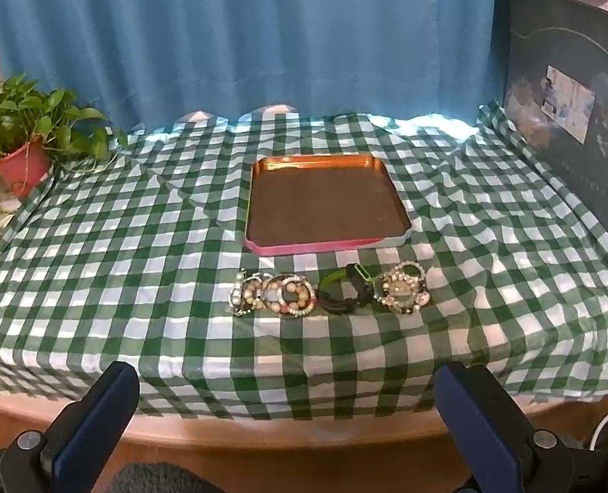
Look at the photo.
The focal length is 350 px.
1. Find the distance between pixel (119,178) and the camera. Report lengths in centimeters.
68.1 centimetres
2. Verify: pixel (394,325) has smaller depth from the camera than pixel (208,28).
yep
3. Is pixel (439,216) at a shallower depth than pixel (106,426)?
nope
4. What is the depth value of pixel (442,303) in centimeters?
43.4 centimetres
